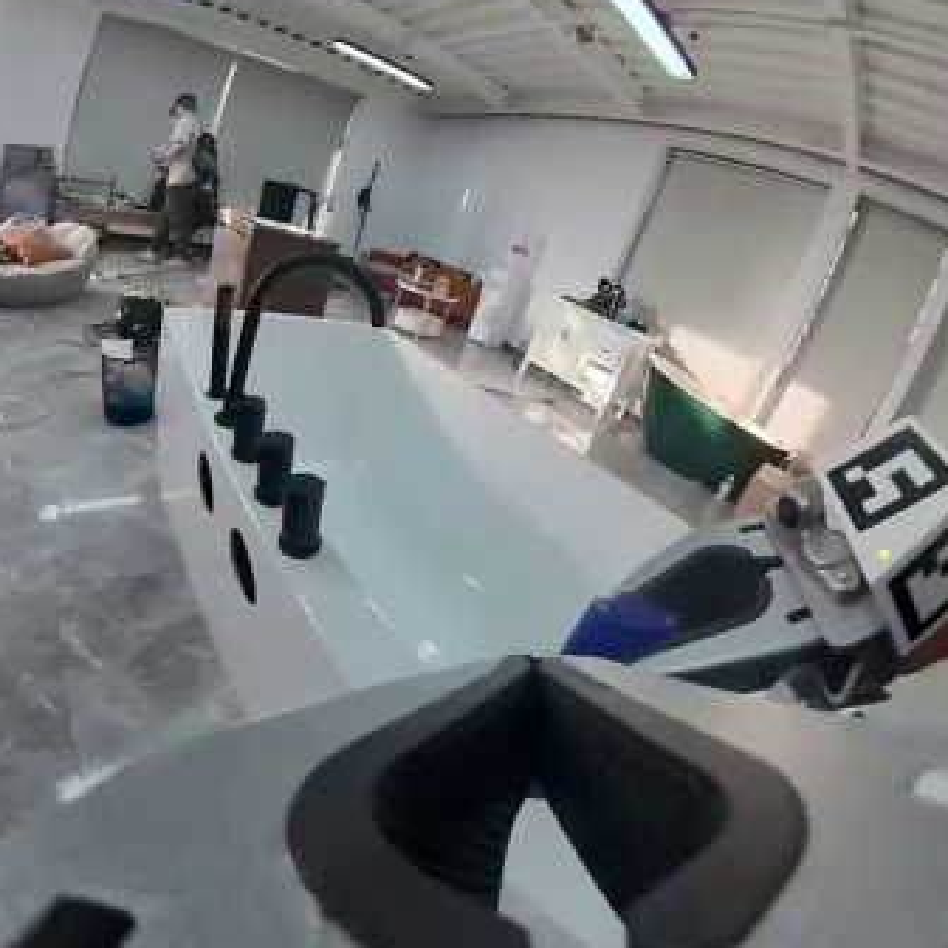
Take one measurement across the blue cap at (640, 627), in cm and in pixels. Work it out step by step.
True size ≈ 5.6 cm
Edges: (574, 627), (681, 627)
Apparent size = 681 − 574 = 107 px
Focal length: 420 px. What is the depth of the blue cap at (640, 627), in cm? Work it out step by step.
Depth = focal length × true size ÷ apparent size = 420 × 5.6 ÷ 107 = 22.0 cm
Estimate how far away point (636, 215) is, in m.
3.683
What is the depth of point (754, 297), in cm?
328.8
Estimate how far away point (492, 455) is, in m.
1.151
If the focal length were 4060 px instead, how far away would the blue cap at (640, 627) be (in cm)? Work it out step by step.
Depth = focal length × true size ÷ apparent size = 4060 × 5.6 ÷ 107 = 212.5 cm
